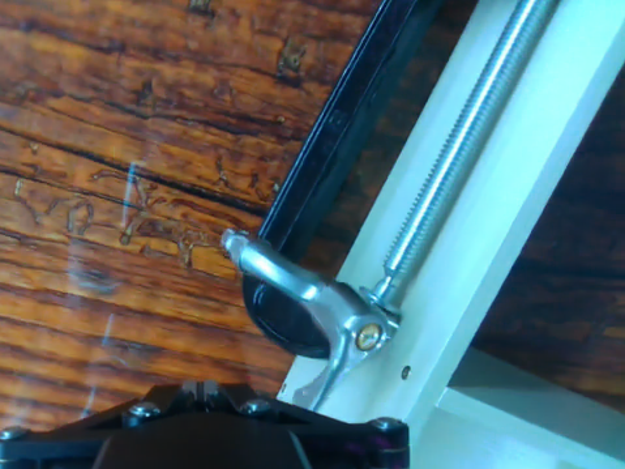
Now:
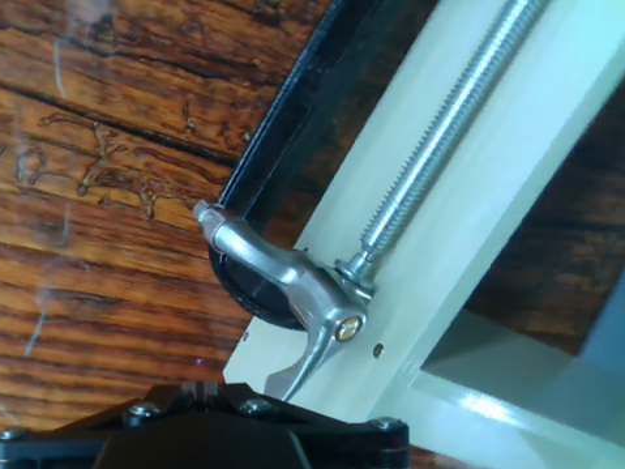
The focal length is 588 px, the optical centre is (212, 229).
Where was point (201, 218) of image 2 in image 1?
[228, 246]
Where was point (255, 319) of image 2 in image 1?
[292, 366]
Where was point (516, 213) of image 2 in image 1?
[524, 225]
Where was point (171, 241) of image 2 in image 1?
[208, 288]
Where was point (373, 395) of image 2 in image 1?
[400, 414]
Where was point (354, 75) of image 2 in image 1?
[371, 123]
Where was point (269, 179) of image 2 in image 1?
[296, 221]
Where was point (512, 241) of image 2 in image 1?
[550, 288]
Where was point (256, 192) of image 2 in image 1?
[285, 234]
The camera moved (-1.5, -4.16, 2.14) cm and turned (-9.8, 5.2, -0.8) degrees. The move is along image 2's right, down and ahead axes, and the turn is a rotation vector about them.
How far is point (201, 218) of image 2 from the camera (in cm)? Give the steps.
In image 1: (228, 246)
Lens distortion: small
Corrected for the turn = (228, 246) rotated by (9.8, -5.2, 0.8) degrees = (175, 145)
Disparity in y = 145 - 218 = -73 px
Pixels from centre = 145 - 229 = -84 px
Depth = (focal length × move down - pixels from centre × move ahead) / disparity = (588 × (-4.16) - (-84) × 2.14) / (-73) = (-2446.08 - (-179.76)) / (-73) = -2266.32 / (-73) = 31.0 cm
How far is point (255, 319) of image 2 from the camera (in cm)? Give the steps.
In image 1: (292, 366)
Lens distortion: small
Corrected for the turn = (292, 366) rotated by (9.8, -5.2, 0.8) degrees = (236, 263)
Disparity in y = 263 - 319 = -56 px
Pixels from centre = 263 - 229 = 34 px
Depth = (focal length × move down - pixels from centre × move ahead) / disparity = (588 × (-4.16) - 34 × 2.14) / (-56) = (-2446.08 - 72.76) / (-56) = -2518.84 / (-56) = 45.0 cm
